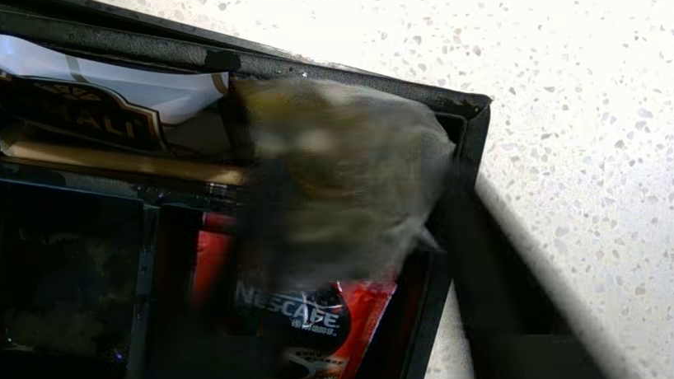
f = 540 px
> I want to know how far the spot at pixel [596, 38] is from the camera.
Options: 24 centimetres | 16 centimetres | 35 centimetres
24 centimetres
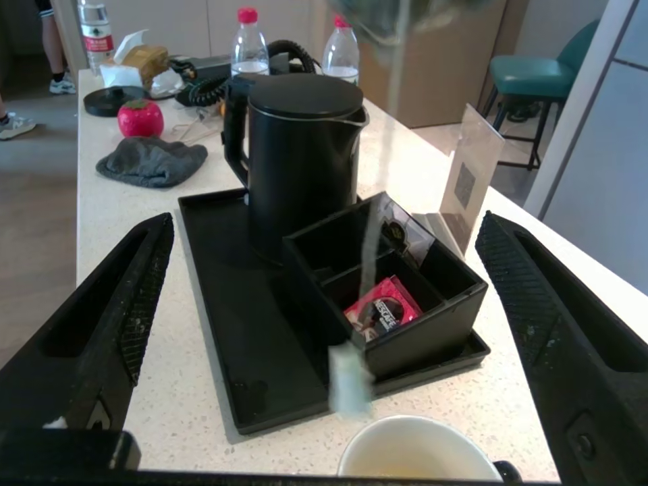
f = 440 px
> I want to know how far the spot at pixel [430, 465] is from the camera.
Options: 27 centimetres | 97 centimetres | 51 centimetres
27 centimetres
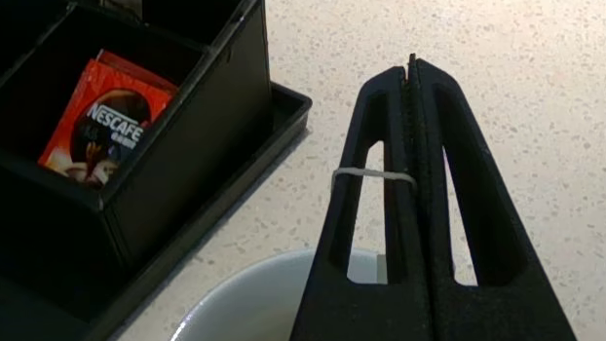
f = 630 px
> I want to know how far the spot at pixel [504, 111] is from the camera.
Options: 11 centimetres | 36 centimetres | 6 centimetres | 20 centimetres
36 centimetres
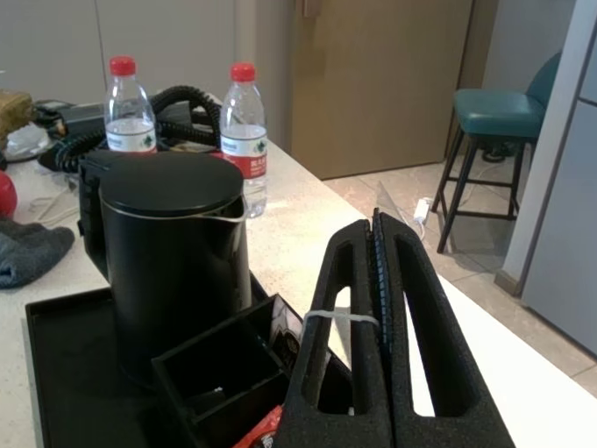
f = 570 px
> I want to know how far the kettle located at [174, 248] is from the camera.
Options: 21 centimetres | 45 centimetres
45 centimetres
